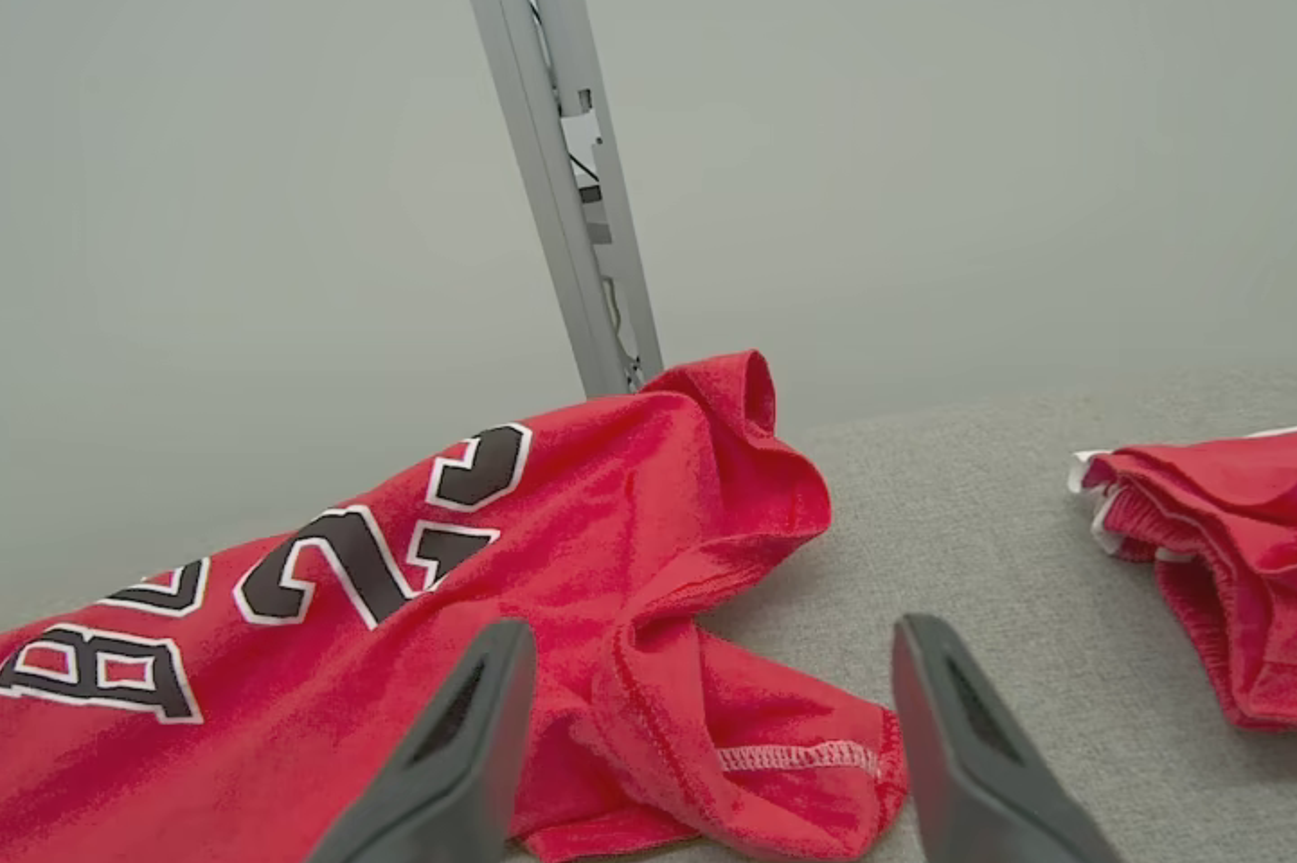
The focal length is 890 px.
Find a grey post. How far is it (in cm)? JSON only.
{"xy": [558, 117], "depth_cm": 61.9}
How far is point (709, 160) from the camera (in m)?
0.63
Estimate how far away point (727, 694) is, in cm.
23.3
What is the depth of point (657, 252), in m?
0.67
